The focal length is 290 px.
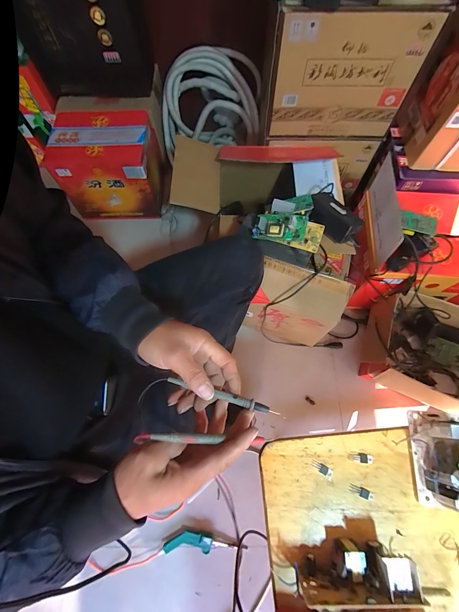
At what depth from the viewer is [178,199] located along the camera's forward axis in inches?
31.91

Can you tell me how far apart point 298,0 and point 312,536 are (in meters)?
0.976

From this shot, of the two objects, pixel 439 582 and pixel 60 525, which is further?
pixel 439 582

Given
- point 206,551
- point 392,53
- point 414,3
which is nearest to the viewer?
point 414,3

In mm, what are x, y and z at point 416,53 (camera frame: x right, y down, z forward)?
(457, -620, 699)

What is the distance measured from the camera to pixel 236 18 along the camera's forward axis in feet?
3.068

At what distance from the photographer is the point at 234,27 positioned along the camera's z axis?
3.138ft

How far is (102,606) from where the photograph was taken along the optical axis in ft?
2.483

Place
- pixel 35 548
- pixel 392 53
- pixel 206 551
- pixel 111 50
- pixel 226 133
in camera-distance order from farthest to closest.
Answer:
pixel 226 133 > pixel 111 50 > pixel 206 551 > pixel 392 53 > pixel 35 548

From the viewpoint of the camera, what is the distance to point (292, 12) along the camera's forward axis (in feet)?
2.066

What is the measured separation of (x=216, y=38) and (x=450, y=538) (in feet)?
4.552

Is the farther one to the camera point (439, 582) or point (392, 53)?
point (392, 53)

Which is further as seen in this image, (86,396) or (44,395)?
(86,396)

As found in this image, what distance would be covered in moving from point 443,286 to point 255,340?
590 mm

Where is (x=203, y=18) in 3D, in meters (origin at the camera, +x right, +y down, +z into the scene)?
(-0.086, -0.935, 0.926)

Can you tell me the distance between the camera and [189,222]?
45.85 inches

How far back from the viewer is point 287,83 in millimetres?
776

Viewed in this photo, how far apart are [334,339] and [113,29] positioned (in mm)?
1163

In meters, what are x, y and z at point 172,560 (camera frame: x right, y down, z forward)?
(-0.154, 0.689, 0.773)

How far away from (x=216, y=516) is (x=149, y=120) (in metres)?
1.272

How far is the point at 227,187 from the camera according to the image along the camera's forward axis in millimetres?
1110

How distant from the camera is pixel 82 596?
2.489ft

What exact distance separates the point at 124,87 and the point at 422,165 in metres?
0.995
